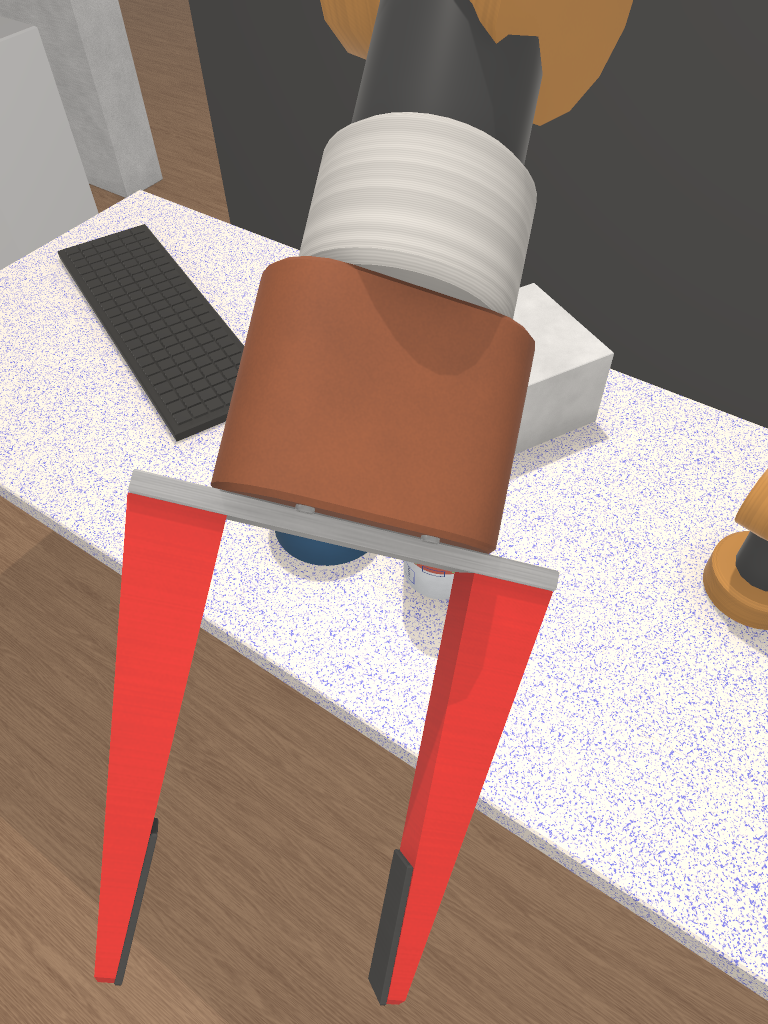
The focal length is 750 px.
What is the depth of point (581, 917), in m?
1.06
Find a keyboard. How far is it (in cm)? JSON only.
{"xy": [159, 327], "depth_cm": 93.2}
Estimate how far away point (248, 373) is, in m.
0.19
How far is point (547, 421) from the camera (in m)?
0.79
